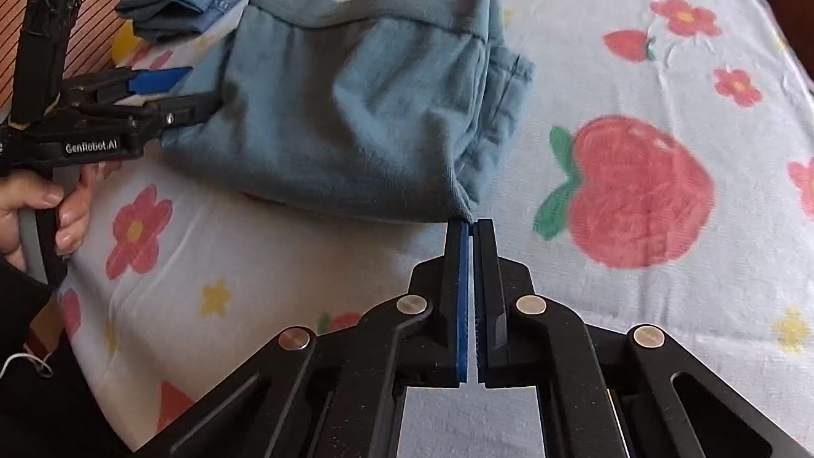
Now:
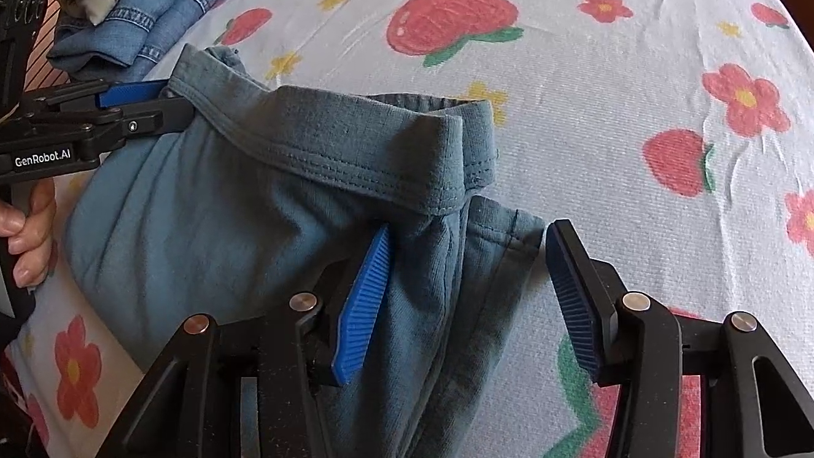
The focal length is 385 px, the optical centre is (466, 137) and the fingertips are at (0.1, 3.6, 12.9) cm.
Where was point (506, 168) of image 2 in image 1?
[512, 44]
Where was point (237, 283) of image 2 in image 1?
[321, 115]
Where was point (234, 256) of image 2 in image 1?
[322, 100]
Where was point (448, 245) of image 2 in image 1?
[477, 60]
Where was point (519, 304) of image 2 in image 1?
[521, 103]
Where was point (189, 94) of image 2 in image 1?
[271, 8]
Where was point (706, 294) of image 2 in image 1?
[652, 112]
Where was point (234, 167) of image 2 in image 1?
[321, 44]
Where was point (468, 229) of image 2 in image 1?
[490, 59]
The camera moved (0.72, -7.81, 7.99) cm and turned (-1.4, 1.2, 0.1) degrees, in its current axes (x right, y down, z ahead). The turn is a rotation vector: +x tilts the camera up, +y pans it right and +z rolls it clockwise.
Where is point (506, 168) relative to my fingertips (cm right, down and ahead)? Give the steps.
Match in image 1: (512, 44)
Lens distortion: small
With the camera's turn undone = (512, 44) rotated by (1.4, -1.2, -0.1) degrees = (504, 34)
Disparity in y = 34 - 168 = -134 px
Pixels from centre = 34 - 137 = -103 px
Depth = (focal length * move down - pixels from centre * move ahead) / disparity = (385 * (-7.81) - (-103) * 7.99) / (-134) = (-3006.85 - (-822.97)) / (-134) = -2183.88 / (-134) = 16.3 cm
Right of the camera = (x - centre x) * depth / focal length = (506 - 466) * 16.3 / 385 = 1.7 cm
Down from the camera = (y - centre y) * depth / focal length = (168 - 137) * 16.3 / 385 = 1.3 cm
Offset = (right, down, depth) - fingertips = (1.7, 1.3, 16.3) - (0.1, 3.6, 12.9) = (1.6, -2.3, 3.4) cm
Between the fingers? no
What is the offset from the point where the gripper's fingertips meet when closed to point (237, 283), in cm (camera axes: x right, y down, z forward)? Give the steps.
Match in image 1: (321, 115)
Lens distortion: too large to triangulate
Depth ~ 11.4 cm
Right of the camera ~ -8.3 cm
Down from the camera ~ 5.3 cm
Offset = (right, down, depth) - fingertips = (-8.3, 5.3, 11.4) - (0.1, 3.6, 12.9) = (-8.4, 1.7, -1.5) cm
Between the fingers? no
